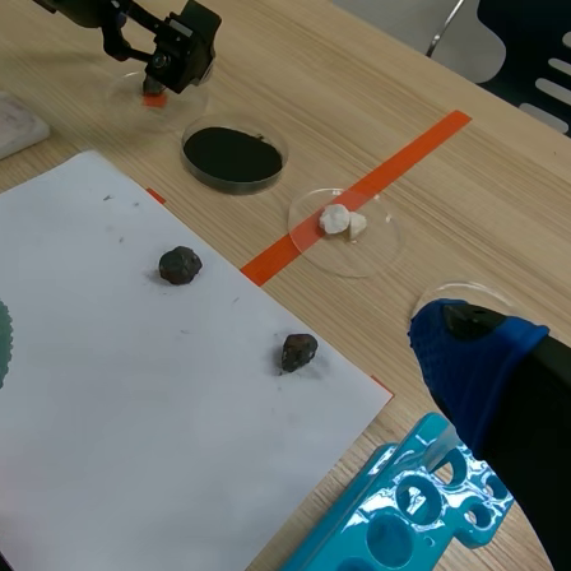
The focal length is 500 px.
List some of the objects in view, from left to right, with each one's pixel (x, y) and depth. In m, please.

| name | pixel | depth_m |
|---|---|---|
| red plastic part | [158, 100] | 0.452 |
| clear petri dish | [168, 111] | 0.445 |
| dark rock | [180, 265] | 0.332 |
| petri dish with black powder | [232, 154] | 0.419 |
| dark rock | [298, 349] | 0.305 |
| white stone | [334, 219] | 0.379 |
| white stone | [357, 222] | 0.382 |
| clear petri dish | [379, 246] | 0.388 |
| clear petri dish | [476, 293] | 0.375 |

